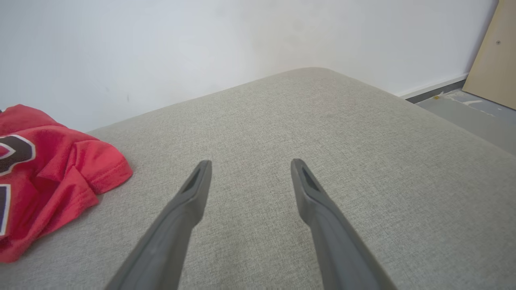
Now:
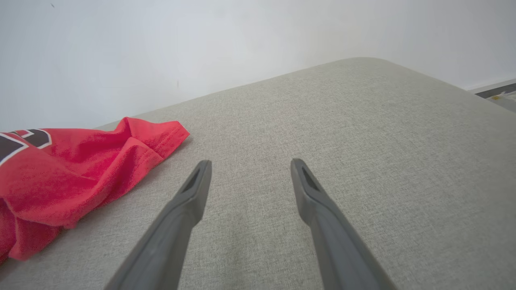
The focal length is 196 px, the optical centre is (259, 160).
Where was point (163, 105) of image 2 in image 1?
[114, 120]
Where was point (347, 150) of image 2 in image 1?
[284, 165]
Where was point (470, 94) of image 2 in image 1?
[401, 100]
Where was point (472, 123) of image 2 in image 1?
[399, 131]
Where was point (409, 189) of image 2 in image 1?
[337, 202]
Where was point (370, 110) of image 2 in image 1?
[309, 123]
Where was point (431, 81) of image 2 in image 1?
[368, 90]
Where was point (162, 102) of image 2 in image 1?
[113, 117]
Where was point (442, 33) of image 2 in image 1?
[385, 41]
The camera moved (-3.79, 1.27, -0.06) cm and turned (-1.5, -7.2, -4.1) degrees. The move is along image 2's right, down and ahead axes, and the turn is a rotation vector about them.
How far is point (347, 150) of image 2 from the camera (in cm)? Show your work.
Match in image 1: (284, 165)
Lens distortion: small
Corrected for the turn = (284, 165) rotated by (1.5, 7.2, 4.1) degrees = (309, 163)
Shift in x = 309 - 347 = -38 px
Pixels from centre = 309 - 259 = 50 px
Depth = (focal length * move right - pixels from centre * move ahead) / shift = (196 * (-3.79) - 50 * (-0.06)) / (-38) = (-742.84 - (-3)) / (-38) = -739.84 / (-38) = 19.5 cm
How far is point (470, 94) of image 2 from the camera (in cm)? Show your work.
Match in image 1: (401, 100)
Lens distortion: too large to triangulate
Depth ≈ 23.7 cm
